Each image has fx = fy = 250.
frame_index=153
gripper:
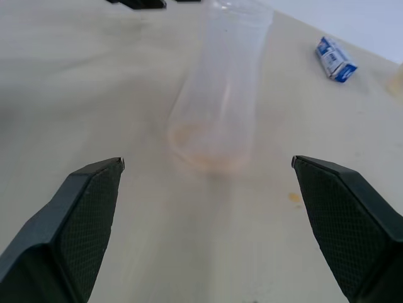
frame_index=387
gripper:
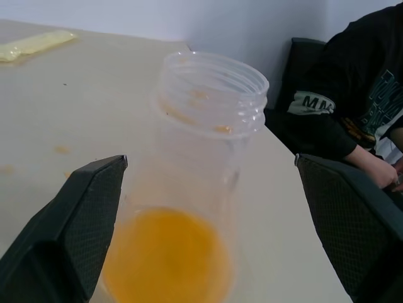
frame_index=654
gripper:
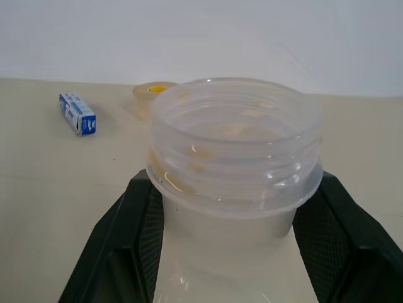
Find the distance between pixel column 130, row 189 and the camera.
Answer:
I'd say 0.071 m.
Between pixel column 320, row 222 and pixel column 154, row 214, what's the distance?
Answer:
Roughly 0.046 m.
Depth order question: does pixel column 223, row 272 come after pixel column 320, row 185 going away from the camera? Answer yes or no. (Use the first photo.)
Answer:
yes
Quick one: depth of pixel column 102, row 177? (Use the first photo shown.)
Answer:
Estimated at 0.081 m.
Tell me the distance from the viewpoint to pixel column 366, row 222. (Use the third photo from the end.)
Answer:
I'd estimate 0.062 m.
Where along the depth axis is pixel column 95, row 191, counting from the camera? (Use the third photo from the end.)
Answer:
Looks like 0.074 m.
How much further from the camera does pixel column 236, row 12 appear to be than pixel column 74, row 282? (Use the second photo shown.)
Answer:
About 0.731 m.
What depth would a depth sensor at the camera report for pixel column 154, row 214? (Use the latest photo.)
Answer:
I'd say 0.069 m.
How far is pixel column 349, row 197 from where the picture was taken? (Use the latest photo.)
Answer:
0.068 m, roughly.
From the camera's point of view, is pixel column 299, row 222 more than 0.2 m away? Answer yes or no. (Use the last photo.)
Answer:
no
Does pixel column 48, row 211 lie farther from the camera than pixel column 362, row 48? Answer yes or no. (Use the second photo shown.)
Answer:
no
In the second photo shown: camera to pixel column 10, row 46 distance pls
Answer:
Pixel column 10, row 46 sits about 0.429 m away.
